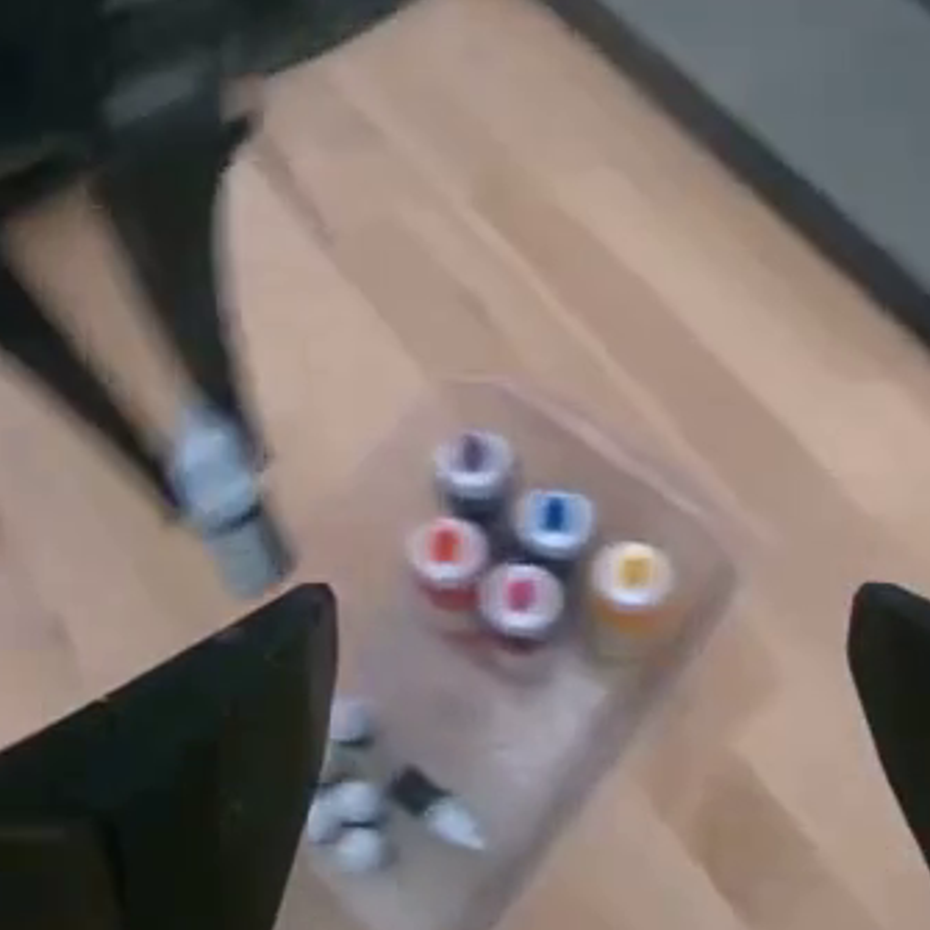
the tray at <531, 681> offset left or right of the jaws: Left: 0.009 m.
fingers to the tray at <531, 681> forward along the gripper's axis: 0.285 m.
gripper advance to level with the bottle at <217, 498>: 0.093 m.
Camera frame vertical offset sign from the tool axis for the tray at <531, 681>: Down.
required lateral move for the bottle at <217, 498>: Left.
